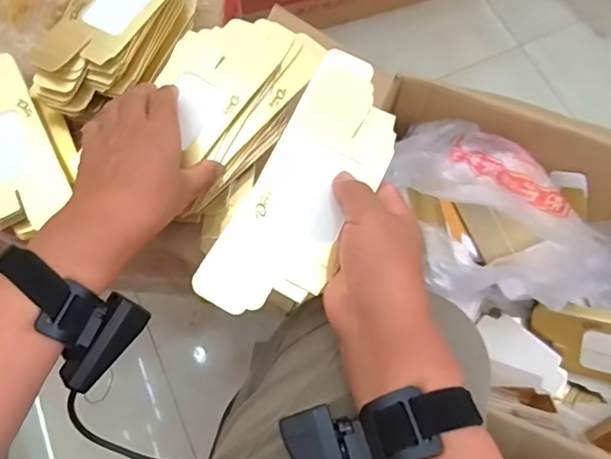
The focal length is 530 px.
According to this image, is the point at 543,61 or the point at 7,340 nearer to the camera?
the point at 7,340

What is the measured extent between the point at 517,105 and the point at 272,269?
0.446 metres

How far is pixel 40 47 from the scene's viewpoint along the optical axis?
50.5 cm

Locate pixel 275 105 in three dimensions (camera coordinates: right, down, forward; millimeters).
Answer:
(-29, -116, 497)

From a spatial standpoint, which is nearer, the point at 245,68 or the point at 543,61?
the point at 245,68

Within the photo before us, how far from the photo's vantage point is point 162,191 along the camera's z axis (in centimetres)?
38.2

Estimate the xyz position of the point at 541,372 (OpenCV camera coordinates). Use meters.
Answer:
(0.315, 0.191, 0.713)

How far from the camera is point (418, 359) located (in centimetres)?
28.7

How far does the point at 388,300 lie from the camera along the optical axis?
304 millimetres

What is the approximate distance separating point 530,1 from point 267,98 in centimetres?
78.4

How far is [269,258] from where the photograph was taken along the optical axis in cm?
37.9

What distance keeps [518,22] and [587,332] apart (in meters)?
0.610

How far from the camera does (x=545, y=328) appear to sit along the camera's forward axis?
751mm

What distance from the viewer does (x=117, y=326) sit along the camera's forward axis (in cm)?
36.5

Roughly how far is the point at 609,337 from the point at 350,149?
20.77 inches

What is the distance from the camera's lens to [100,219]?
0.353m

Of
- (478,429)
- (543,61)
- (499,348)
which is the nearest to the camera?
(478,429)

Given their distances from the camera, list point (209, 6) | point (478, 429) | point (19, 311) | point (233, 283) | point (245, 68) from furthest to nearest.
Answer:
point (209, 6), point (245, 68), point (233, 283), point (19, 311), point (478, 429)

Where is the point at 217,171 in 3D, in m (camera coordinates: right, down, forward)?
(-0.076, -0.050, 0.455)

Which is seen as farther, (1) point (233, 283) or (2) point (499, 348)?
(2) point (499, 348)

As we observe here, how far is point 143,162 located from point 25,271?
0.360 feet

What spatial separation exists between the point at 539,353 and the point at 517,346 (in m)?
0.031

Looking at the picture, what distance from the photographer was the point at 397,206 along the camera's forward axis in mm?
372
